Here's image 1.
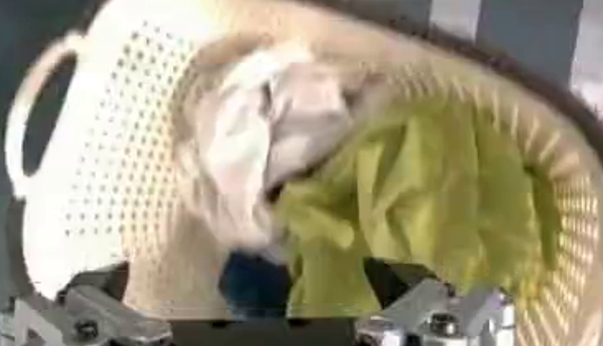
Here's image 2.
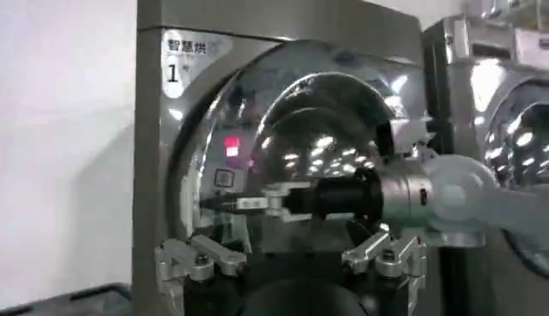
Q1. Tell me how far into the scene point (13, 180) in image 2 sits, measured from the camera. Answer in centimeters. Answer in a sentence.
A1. It's roughly 99.4 cm from the lens.

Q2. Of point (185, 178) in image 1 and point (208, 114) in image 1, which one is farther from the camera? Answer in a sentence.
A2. Point (185, 178) in image 1 is the farther one.

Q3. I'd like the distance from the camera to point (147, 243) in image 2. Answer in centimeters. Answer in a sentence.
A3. I'd estimate 45.8 cm.

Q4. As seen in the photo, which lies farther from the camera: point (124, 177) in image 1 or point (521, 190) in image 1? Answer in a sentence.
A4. Point (124, 177) in image 1 sits farther back.

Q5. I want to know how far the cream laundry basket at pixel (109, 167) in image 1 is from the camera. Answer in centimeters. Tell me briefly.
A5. Estimated at 43.3 cm.

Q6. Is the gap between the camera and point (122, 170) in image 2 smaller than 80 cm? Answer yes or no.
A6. no

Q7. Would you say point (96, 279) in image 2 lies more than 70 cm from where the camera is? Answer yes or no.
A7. yes

